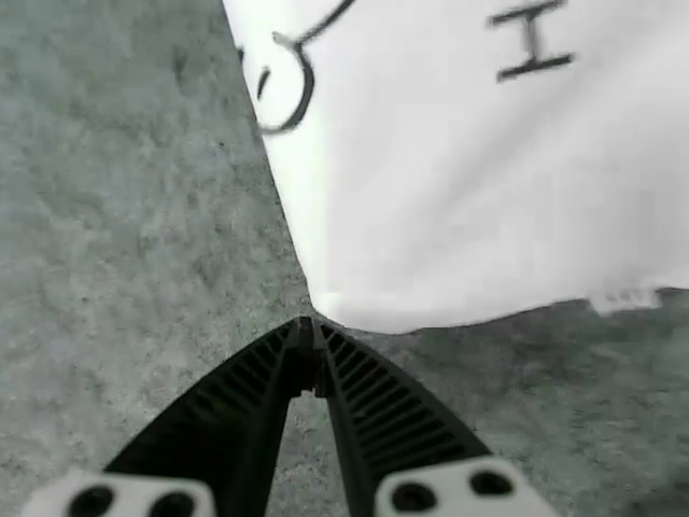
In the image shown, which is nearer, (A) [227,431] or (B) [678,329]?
(A) [227,431]

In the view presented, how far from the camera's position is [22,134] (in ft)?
0.50

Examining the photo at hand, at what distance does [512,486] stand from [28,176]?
162 millimetres

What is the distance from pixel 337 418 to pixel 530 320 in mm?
112

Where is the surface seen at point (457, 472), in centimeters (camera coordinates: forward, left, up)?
(7.7, -2.0, -3.4)

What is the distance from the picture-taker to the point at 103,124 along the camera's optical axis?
0.15m

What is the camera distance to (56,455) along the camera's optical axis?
0.20 metres

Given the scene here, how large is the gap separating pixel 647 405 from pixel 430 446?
160mm

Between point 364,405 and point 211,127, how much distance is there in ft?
0.33

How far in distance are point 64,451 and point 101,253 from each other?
0.09m

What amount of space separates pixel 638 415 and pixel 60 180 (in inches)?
9.27

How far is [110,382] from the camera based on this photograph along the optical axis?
7.52 inches

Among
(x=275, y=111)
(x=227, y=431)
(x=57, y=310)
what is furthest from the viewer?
(x=57, y=310)

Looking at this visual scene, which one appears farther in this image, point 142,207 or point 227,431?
point 142,207

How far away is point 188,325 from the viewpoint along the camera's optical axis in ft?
0.60

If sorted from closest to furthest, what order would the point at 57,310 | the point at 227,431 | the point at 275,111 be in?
the point at 227,431 < the point at 275,111 < the point at 57,310

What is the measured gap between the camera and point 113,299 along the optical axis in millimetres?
177

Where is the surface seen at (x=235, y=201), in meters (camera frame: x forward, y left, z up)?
(0.164, 0.032, 0.017)

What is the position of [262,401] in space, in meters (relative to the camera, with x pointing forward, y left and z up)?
(0.099, 0.014, -0.030)

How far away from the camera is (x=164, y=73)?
148mm

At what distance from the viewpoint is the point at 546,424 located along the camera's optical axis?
0.20m

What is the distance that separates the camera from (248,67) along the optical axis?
0.469 feet

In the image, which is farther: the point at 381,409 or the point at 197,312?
the point at 197,312
